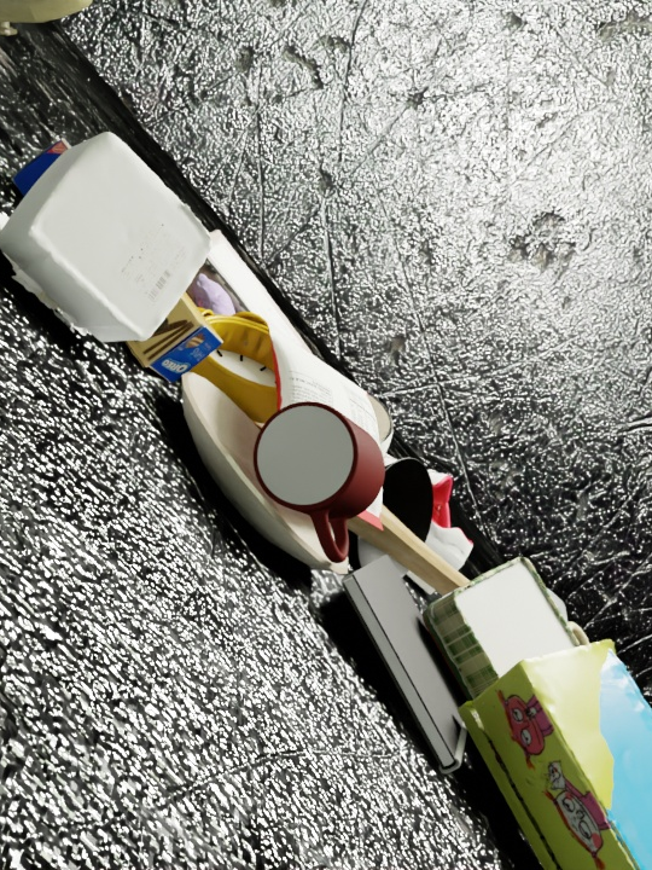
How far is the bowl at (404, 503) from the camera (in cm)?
105.4
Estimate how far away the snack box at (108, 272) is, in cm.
87.7
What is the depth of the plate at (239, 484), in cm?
82.0
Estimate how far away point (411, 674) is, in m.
0.847
